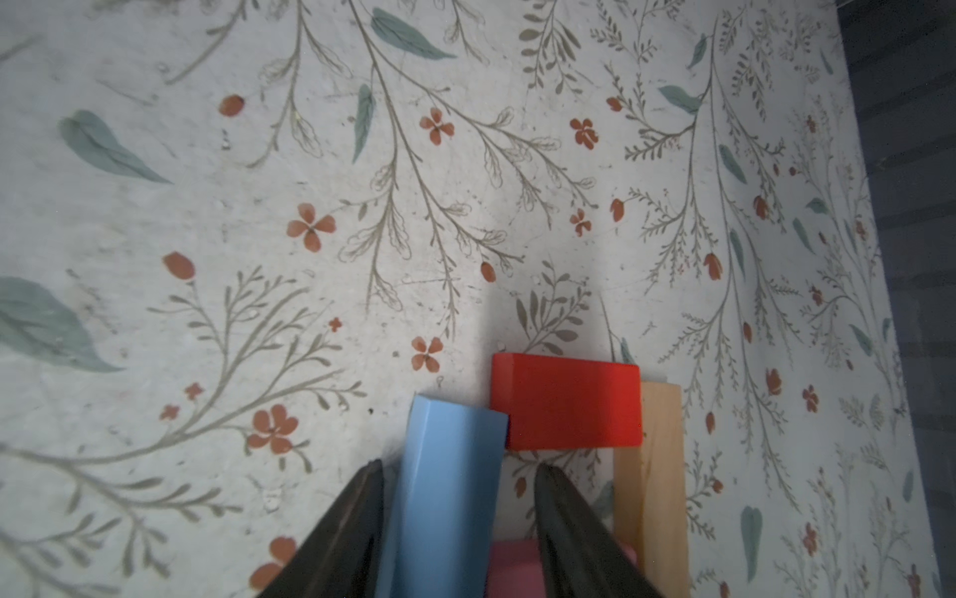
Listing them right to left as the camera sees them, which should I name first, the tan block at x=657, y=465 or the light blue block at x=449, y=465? the tan block
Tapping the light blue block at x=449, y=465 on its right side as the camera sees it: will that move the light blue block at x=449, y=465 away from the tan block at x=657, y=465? yes
